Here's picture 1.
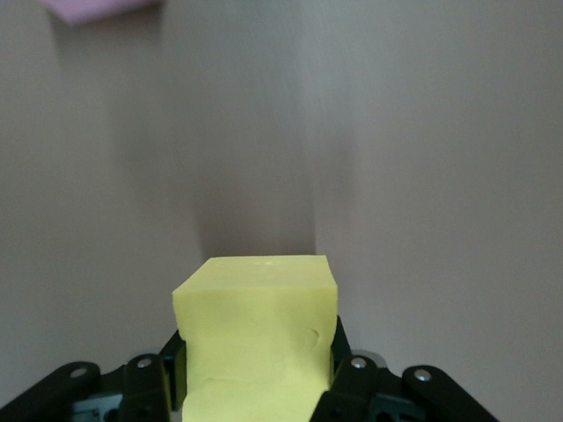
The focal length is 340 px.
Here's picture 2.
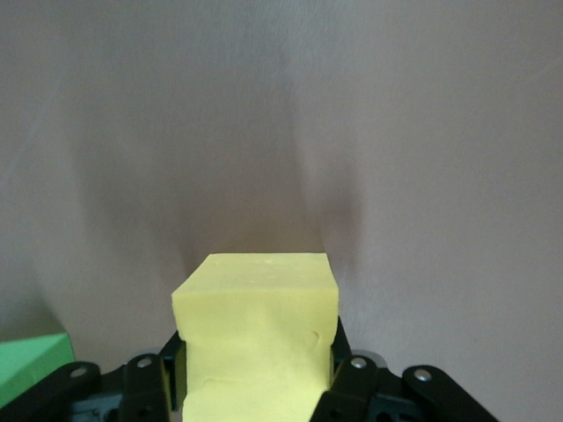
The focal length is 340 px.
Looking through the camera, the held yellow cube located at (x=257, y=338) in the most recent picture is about 4.9 inches away.
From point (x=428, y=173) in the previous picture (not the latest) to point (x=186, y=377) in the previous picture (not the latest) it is 6.7 inches.
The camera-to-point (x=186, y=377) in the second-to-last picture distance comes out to 5.2 inches.
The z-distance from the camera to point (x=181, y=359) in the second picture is 5.0 inches.
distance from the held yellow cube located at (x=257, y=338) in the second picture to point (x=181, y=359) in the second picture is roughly 1.2 inches
